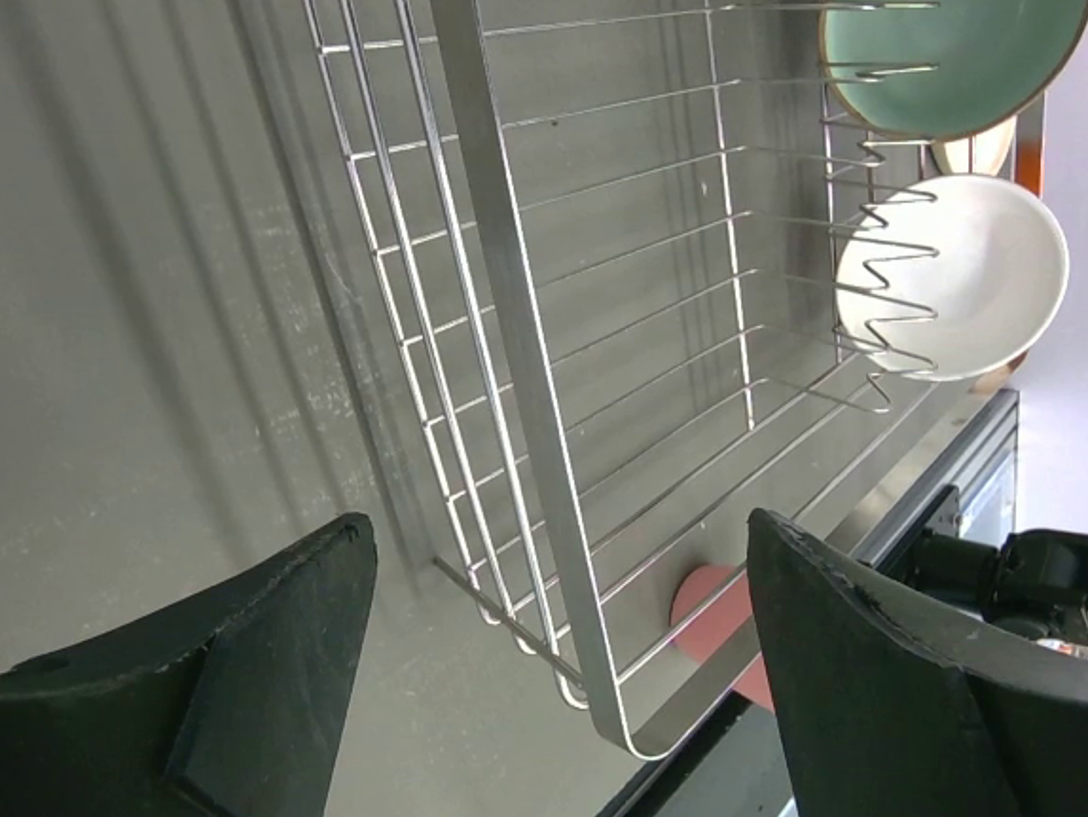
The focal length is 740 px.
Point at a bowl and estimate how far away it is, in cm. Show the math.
Pixel: (992, 273)
Endpoints: (952, 177), (952, 380)
Apparent size = 380 - 177 = 203 px
Actual size ≈ 11.1 cm
Depth = focal length * actual size / apparent size = 740 * 11.1 / 203 = 40.5 cm
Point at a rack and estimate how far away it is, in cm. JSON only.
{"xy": [520, 406], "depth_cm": 18.3}
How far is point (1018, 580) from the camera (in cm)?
58.3
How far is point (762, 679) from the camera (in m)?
0.374
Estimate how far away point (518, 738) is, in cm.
35.0
